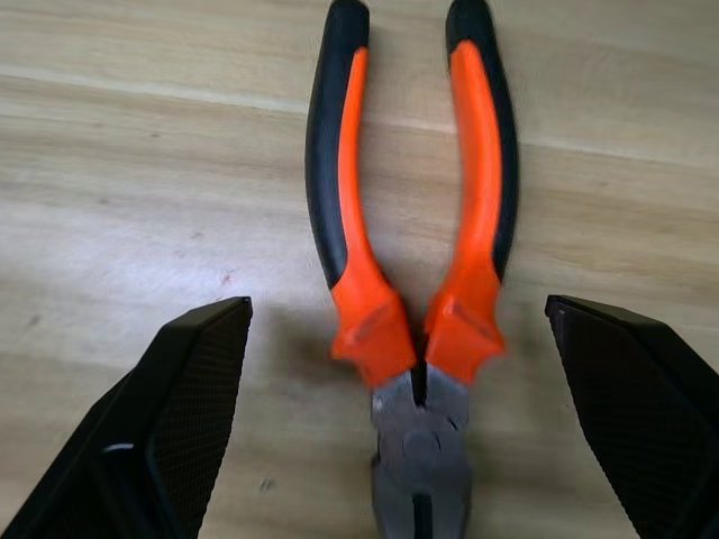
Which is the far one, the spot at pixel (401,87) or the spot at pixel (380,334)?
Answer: spot at pixel (401,87)
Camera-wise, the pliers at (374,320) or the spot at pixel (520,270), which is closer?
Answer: pliers at (374,320)
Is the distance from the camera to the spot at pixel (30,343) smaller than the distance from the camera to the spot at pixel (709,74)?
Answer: Yes
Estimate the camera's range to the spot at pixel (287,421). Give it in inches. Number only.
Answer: 4.8
